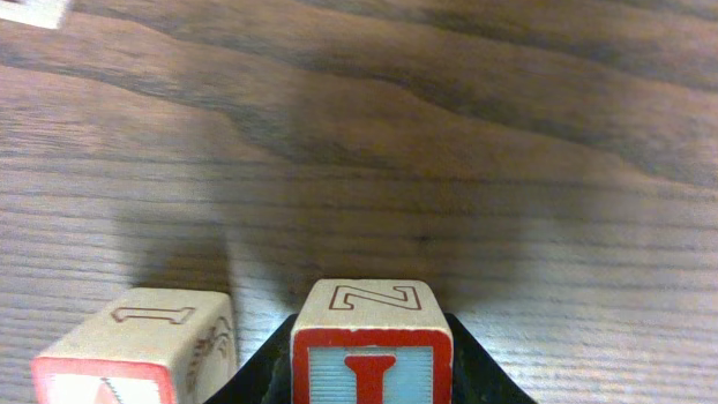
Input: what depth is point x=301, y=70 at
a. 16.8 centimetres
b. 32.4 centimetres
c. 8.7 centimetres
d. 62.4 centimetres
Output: c.
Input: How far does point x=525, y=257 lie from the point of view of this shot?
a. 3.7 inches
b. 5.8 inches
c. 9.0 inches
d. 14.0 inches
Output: a.
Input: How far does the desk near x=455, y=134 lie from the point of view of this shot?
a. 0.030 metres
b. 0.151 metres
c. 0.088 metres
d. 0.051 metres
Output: c.
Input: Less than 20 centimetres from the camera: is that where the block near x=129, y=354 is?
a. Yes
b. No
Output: a.
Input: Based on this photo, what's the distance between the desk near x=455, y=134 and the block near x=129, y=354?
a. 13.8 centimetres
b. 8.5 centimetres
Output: b.
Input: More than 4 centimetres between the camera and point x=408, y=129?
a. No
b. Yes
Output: b.
